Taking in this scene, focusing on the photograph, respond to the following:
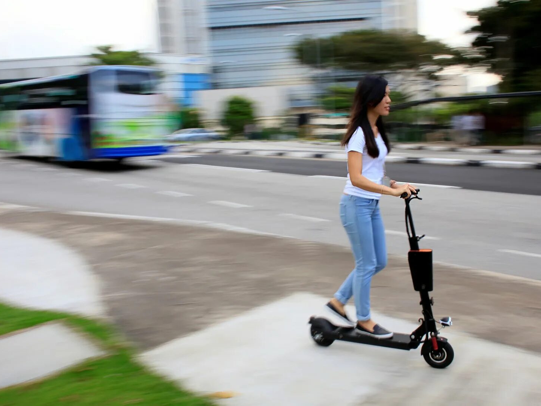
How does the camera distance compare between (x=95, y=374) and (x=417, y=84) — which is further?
(x=417, y=84)

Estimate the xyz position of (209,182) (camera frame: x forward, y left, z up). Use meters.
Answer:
(13.90, 1.38, 0.46)

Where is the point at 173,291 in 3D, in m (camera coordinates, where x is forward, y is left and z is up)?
(5.24, 0.83, -0.75)

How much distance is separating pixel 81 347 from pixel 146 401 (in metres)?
0.96

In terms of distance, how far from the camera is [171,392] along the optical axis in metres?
3.30

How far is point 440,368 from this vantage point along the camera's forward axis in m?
3.63

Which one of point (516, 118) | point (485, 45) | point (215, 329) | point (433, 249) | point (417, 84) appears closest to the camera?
point (215, 329)

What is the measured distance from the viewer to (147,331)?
4339 millimetres

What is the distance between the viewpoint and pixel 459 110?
24.5 m

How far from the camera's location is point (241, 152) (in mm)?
24789

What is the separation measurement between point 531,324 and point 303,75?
6694 centimetres

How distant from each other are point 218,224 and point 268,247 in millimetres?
1638

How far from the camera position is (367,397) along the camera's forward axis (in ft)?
10.8

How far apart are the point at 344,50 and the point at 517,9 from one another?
56.5 feet

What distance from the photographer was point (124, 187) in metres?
13.1

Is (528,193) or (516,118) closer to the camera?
(528,193)

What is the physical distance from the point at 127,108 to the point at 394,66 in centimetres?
3078

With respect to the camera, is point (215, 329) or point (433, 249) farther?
point (433, 249)

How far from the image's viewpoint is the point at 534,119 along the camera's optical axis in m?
22.0

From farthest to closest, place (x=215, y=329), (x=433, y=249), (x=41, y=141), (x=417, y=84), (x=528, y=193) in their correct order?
1. (x=417, y=84)
2. (x=41, y=141)
3. (x=528, y=193)
4. (x=433, y=249)
5. (x=215, y=329)

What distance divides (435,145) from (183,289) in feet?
70.0

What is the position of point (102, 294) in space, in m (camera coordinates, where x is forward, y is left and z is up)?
(5.16, 1.42, -0.77)

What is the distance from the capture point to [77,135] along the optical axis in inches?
660
